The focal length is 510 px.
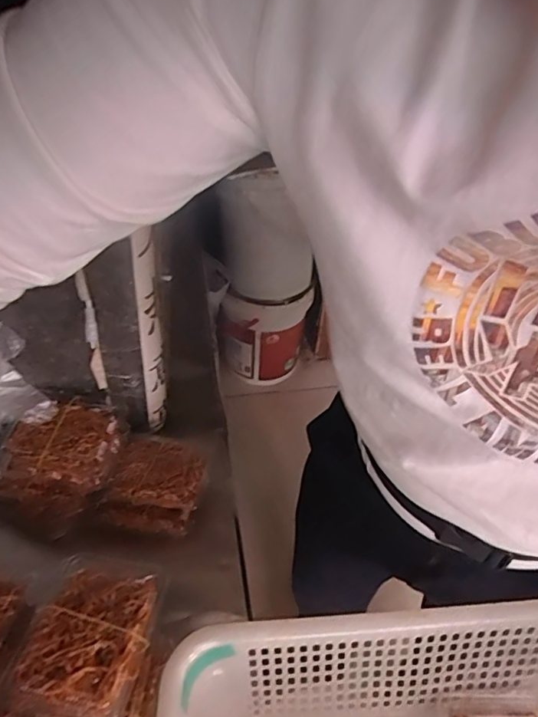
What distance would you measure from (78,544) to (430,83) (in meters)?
0.562

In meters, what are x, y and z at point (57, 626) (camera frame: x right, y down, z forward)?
(-0.158, 0.200, 0.381)

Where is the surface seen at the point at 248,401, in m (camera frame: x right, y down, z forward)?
(-0.068, 0.145, 1.711)

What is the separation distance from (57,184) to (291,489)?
4.268ft

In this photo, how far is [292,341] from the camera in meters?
1.802

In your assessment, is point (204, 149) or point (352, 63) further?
point (204, 149)

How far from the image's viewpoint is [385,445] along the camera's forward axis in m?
0.383

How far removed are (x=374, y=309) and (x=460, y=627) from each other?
0.285 m

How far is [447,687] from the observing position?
1.352ft

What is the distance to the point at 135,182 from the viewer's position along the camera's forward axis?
222mm

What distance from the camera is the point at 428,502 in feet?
1.292

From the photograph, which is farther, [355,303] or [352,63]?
[355,303]

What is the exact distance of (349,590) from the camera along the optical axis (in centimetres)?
80.9

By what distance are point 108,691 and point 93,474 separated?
0.706ft

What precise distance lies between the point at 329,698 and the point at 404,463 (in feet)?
0.702

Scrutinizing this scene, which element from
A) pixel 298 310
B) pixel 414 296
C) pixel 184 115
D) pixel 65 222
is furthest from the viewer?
pixel 298 310

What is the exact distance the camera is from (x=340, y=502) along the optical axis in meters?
0.601

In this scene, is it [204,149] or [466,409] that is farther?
[466,409]

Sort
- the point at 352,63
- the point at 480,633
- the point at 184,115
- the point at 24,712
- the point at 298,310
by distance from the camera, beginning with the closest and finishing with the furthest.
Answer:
the point at 352,63, the point at 184,115, the point at 24,712, the point at 480,633, the point at 298,310

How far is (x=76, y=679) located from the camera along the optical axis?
35.9 cm

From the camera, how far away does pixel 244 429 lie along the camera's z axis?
1565 millimetres

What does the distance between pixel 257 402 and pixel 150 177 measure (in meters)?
1.484

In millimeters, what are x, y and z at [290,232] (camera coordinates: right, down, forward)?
(61, -364, 1472)
